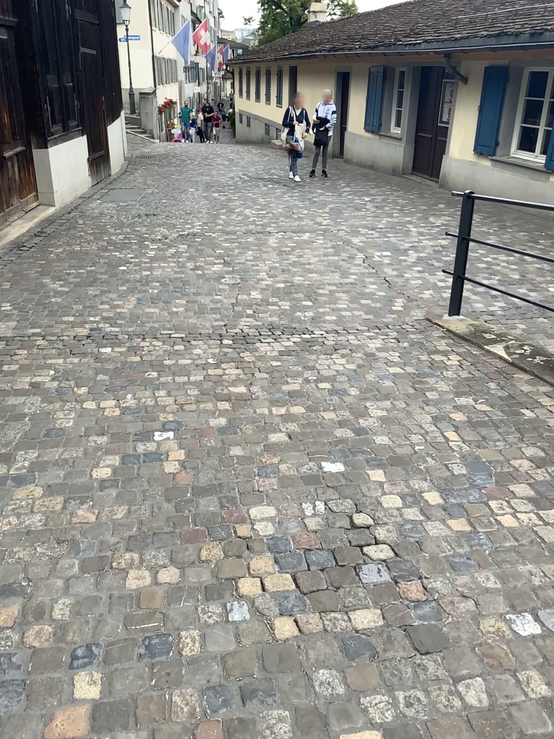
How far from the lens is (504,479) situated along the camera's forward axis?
105 inches

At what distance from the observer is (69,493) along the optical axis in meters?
2.53

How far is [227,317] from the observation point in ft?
15.9

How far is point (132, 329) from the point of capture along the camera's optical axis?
4.51 meters

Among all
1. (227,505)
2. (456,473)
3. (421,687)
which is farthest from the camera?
(456,473)

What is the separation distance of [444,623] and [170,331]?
3.08m

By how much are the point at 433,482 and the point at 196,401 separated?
1.38 metres

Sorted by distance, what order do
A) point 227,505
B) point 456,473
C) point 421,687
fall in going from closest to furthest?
point 421,687
point 227,505
point 456,473

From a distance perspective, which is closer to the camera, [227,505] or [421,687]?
[421,687]

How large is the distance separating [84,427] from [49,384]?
63cm

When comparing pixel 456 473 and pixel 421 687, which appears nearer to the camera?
pixel 421 687

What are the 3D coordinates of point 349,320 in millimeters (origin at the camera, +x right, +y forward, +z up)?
(585, 4887, 327)

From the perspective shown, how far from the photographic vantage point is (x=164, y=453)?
2859mm

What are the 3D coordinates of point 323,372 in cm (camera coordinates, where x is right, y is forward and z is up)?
(30, 382, -7)

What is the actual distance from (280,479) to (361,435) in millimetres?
573

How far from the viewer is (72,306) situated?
4.97 m

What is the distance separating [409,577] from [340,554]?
256 mm

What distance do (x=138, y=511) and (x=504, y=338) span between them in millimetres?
3175

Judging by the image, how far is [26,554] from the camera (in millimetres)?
2158

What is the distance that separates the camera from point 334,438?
3.02 m

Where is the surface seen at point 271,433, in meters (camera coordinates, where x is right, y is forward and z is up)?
(-0.02, 3.07, -0.36)

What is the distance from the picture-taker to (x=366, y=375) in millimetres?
3789

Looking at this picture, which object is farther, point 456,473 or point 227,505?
point 456,473
